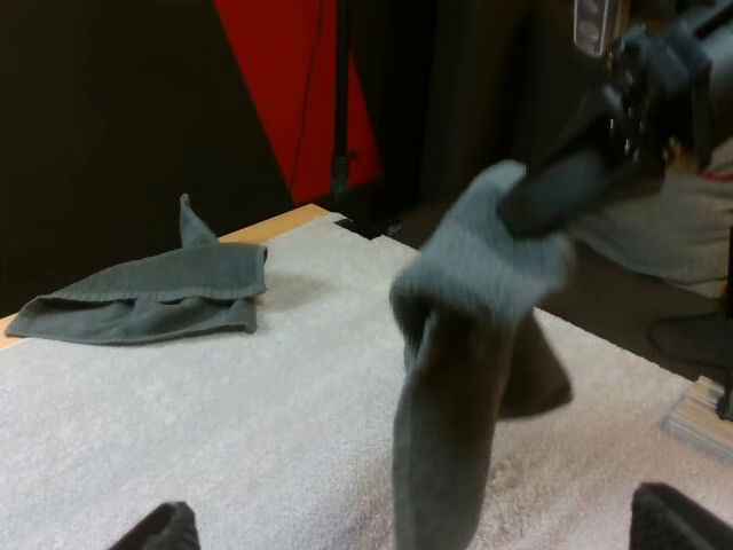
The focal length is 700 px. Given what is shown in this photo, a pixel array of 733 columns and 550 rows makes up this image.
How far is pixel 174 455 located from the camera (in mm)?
494

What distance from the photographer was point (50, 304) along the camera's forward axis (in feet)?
1.982

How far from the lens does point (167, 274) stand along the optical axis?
0.642 m

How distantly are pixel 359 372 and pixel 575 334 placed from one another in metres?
0.217

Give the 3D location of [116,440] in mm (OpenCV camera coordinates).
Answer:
(-187, 109, 498)

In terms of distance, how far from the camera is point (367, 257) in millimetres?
753

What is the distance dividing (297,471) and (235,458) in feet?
0.149

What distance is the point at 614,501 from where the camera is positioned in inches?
19.51

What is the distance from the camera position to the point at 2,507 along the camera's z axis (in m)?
0.442

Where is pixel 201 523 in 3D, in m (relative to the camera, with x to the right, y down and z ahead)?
(-0.116, 0.151, 0.451)

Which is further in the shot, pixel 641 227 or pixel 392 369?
pixel 641 227

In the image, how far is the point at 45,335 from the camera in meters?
0.581

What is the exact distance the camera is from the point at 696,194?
39.70 inches

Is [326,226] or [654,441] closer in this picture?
[654,441]

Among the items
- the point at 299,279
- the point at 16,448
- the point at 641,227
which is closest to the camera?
the point at 16,448

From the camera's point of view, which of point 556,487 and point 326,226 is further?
point 326,226

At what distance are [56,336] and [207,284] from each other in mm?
131

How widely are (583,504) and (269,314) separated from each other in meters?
0.313

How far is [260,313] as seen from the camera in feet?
2.108

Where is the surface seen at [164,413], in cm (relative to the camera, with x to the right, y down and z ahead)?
(-16.2, 9.4, 52.6)

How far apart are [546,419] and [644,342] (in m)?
0.437

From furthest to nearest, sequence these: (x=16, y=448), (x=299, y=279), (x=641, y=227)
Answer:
(x=641, y=227) → (x=299, y=279) → (x=16, y=448)

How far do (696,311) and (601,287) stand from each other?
133 mm
